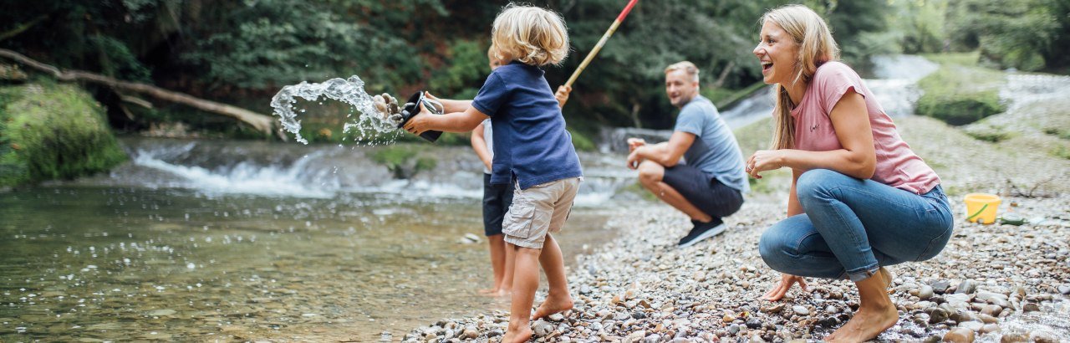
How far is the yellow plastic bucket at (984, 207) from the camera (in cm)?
446.5
